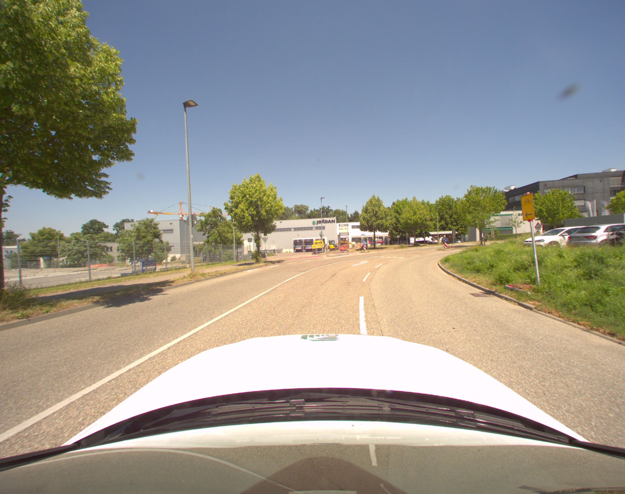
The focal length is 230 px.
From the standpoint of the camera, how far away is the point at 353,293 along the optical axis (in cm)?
732

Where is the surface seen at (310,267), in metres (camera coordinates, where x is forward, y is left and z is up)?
(16.39, 0.47, -1.52)

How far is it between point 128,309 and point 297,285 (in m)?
5.08

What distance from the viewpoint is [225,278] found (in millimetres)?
11344

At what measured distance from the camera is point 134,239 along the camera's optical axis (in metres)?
38.2

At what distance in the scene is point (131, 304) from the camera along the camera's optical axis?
6.42 m

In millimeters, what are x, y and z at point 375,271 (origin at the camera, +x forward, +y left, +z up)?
(13243, -3308, -1423)

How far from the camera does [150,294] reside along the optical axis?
7.79 metres

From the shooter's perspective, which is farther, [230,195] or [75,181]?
[230,195]

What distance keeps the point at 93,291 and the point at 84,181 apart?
14.3 ft

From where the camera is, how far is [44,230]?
199 ft

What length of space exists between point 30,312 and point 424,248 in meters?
41.9

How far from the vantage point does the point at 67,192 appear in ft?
22.5

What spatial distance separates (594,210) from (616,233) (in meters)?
61.9

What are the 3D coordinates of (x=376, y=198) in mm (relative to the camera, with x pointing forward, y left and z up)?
(45745, -11611, 9079)

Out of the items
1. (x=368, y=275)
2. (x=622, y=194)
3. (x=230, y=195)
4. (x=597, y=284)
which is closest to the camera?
(x=597, y=284)

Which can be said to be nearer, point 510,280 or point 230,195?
point 510,280

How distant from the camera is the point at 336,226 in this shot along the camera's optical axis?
261ft

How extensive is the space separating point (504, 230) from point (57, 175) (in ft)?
236

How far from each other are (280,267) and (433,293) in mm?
11382

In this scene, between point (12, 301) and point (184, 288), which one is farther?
point (184, 288)

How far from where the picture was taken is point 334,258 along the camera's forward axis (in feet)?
82.5

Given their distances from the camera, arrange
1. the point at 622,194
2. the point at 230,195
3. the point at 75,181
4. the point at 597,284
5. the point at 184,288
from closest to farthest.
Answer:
the point at 597,284 → the point at 75,181 → the point at 184,288 → the point at 230,195 → the point at 622,194
